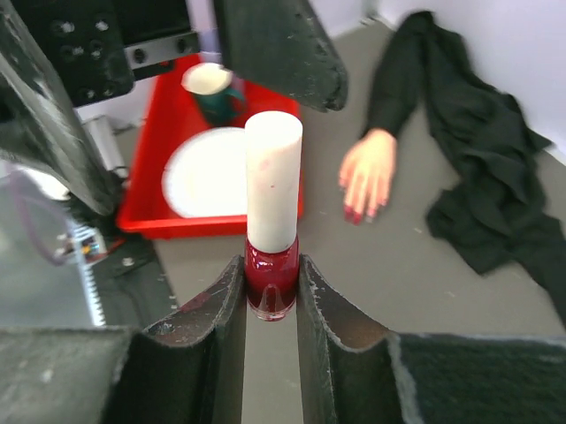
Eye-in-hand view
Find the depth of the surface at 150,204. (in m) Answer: The depth of the surface at 150,204 is 0.625 metres.
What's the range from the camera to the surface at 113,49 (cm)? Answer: From the viewpoint of this photo, the surface at 113,49 is 13.4 centimetres away.
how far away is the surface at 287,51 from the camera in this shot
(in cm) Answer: From the viewpoint of this photo, the surface at 287,51 is 11.8 centimetres away.
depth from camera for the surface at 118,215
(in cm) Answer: The surface at 118,215 is at a depth of 58.0 centimetres.
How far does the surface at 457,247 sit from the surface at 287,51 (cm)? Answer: Straight-line distance, the surface at 287,51 to the surface at 457,247: 52.0 centimetres.
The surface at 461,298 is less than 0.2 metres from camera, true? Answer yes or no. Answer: no
